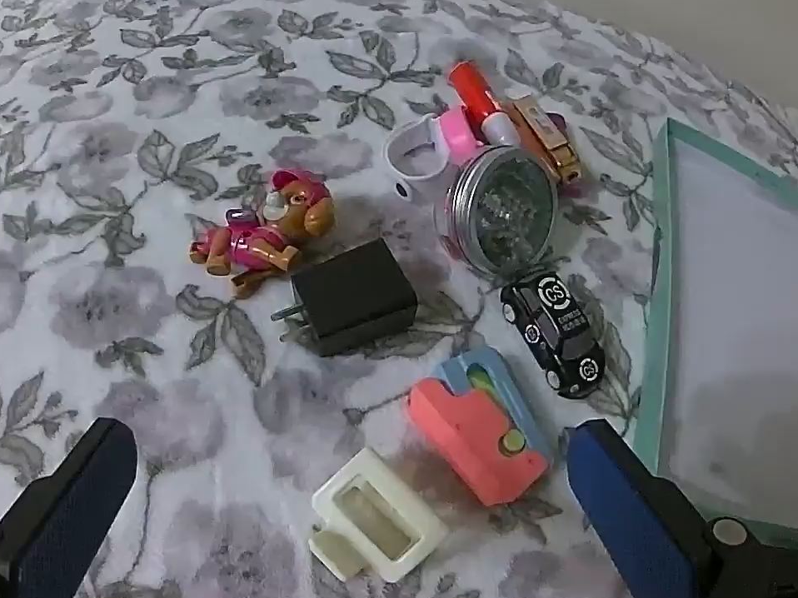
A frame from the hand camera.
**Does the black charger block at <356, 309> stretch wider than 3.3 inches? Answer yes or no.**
no

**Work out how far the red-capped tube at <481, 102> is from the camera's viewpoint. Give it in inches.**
That's 11.5 inches.

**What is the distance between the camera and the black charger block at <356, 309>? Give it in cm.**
23.1 centimeters from the camera.

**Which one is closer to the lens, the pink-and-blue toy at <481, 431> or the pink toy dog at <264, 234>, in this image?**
It looks like the pink-and-blue toy is nearer.

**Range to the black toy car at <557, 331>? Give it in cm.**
The depth is 23.1 centimeters.

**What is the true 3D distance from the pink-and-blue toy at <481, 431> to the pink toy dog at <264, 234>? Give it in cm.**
Roughly 14.1 centimeters in a straight line.

